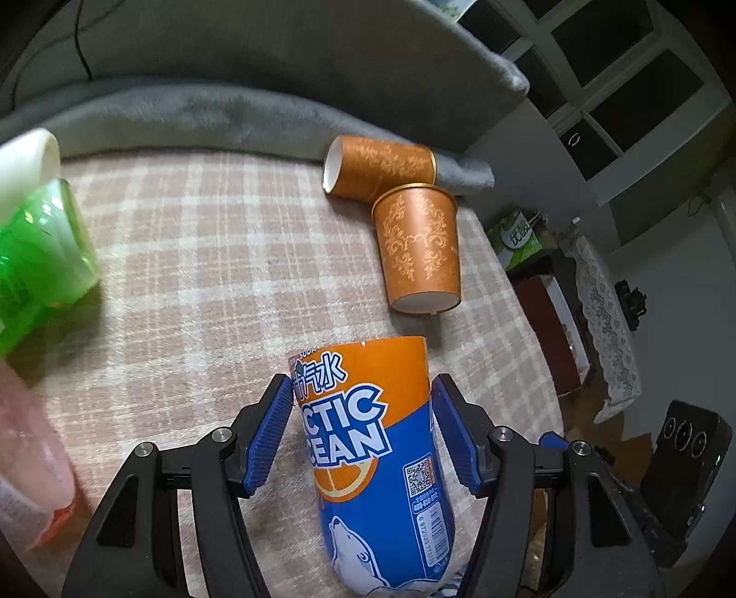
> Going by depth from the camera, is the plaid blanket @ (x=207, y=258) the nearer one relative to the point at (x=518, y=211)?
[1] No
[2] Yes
[2] Yes
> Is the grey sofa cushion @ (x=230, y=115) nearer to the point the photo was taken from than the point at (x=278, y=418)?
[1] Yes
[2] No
[2] No
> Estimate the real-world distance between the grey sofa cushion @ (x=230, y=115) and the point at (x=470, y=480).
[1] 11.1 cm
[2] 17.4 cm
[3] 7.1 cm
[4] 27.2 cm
[4] 27.2 cm
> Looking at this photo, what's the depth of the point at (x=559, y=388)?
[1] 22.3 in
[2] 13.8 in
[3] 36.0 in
[1] 22.3 in
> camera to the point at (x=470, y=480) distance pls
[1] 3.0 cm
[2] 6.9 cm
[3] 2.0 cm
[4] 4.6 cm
[2] 6.9 cm
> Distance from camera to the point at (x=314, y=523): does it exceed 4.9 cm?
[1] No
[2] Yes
[2] Yes
